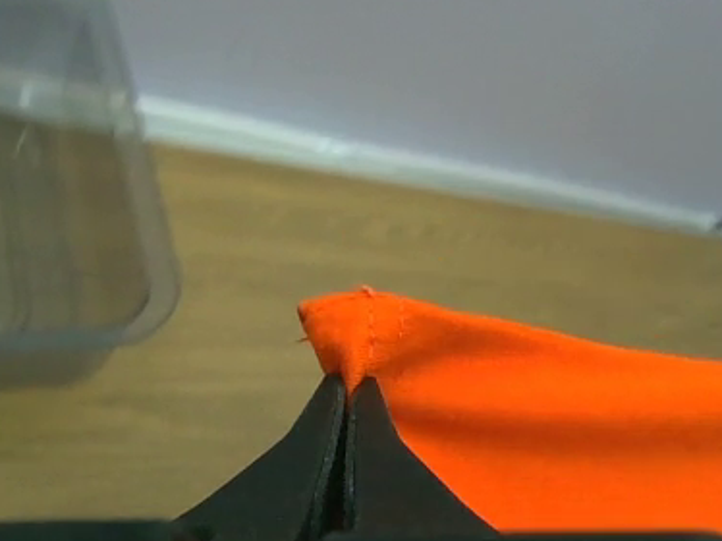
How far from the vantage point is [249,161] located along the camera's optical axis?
62.2 cm

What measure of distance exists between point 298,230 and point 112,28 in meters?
0.193

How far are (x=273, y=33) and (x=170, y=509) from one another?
372 millimetres

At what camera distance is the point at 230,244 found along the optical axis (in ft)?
1.818

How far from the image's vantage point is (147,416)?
44.1 cm

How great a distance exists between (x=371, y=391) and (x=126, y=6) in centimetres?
50.2

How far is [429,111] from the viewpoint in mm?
702

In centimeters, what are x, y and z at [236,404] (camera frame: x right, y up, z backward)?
(-7.8, -8.4, -47.1)

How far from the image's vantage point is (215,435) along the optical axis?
0.451 m

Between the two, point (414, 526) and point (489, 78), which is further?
point (489, 78)

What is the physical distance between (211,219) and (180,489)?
0.214m

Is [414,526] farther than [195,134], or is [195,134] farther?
[195,134]

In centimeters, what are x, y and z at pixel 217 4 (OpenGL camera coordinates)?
(-10.7, 19.7, -57.3)

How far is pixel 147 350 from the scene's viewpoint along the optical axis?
0.469 m

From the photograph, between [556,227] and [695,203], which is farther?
[695,203]

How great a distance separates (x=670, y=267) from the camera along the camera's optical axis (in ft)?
2.636

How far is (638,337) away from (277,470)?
660 millimetres

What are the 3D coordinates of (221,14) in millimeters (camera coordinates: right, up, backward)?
(-105, 192, -579)

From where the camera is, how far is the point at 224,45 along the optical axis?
23.65 inches

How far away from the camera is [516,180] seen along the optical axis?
0.780 meters

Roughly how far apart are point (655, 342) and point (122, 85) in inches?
20.35

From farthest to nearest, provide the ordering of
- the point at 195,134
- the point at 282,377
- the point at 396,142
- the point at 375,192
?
the point at 396,142 → the point at 375,192 → the point at 195,134 → the point at 282,377

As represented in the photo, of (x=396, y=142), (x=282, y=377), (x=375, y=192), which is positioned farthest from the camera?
(x=396, y=142)
